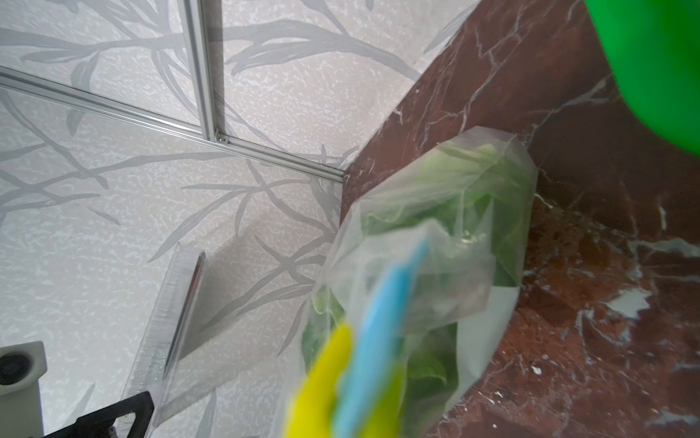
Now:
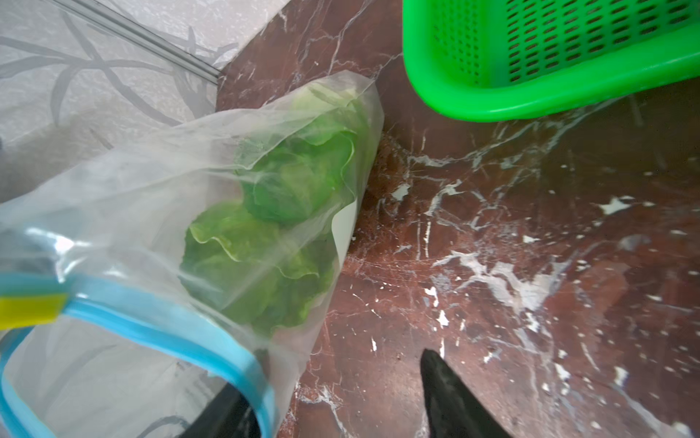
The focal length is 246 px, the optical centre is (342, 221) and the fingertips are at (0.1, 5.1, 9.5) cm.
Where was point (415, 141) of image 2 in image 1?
[640, 216]
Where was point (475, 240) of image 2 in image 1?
out of view
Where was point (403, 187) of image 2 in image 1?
[633, 293]
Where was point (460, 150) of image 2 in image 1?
out of view
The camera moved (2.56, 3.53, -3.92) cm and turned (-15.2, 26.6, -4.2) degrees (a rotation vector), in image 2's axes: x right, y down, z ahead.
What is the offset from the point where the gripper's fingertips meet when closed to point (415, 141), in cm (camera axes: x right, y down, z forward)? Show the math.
Same point in image 1: (640, 216)
Lens distortion: small
Without the rotation = (640, 216) rotated by (15.2, -26.6, 4.2) degrees = (456, 172)
Disparity in x = 456 - 415 = 41 px
Pixels from centre = 456 - 342 = 114 px
Depth = (focal length * move right - pixels from centre * move ahead) / disparity = (246 * 2.56 - 114 * (-3.92)) / 41 = (629.76 - (-446.88)) / 41 = 1076.64 / 41 = 26.3 cm
Right of the camera ~ 7.9 cm
Down from the camera ~ -7.9 cm
From the fingertips = (right, down, depth) - fingertips = (7.9, -7.9, 26.3) - (0.1, 5.1, 9.5) = (7.8, -13.0, 16.8) cm
Between the fingers? no
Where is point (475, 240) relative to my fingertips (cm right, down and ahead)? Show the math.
Same point in image 1: out of view, so can't triangulate
Depth ~ 21.5 cm
Right of the camera = (x - centre x) * depth / focal length = (475 - 342) * 21.5 / 246 = 11.6 cm
Down from the camera = (y - centre y) * depth / focal length = (240 - 221) * 21.5 / 246 = 1.7 cm
From the fingertips = (right, down, depth) - fingertips = (11.6, 1.7, 21.5) - (0.1, 5.1, 9.5) = (11.5, -3.4, 12.0) cm
Between the fingers? no
